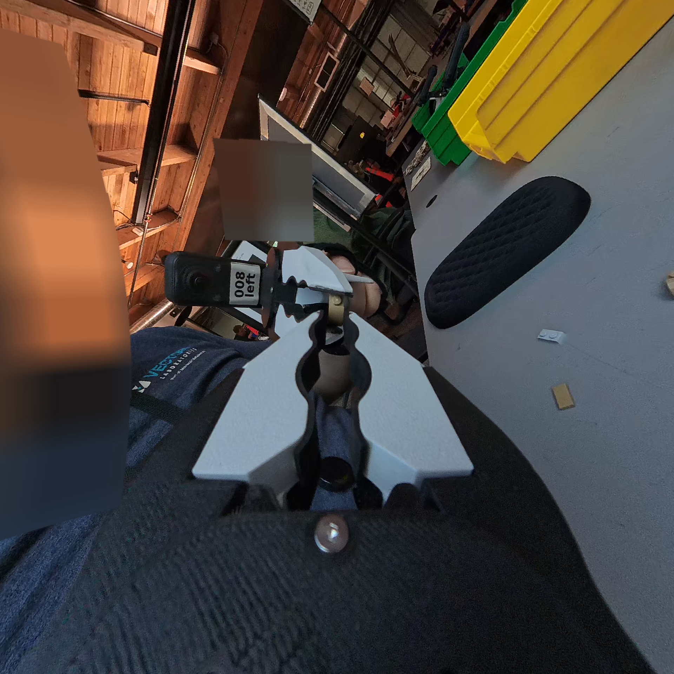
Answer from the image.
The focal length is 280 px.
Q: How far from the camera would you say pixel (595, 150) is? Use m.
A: approximately 0.276 meters
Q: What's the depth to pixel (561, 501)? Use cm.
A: approximately 15.3 centimeters
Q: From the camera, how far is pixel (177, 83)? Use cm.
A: approximately 310.3 centimeters
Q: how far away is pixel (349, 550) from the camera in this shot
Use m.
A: approximately 0.048 meters
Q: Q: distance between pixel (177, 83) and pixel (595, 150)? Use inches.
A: approximately 170.6 inches
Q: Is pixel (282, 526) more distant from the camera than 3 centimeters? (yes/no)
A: yes
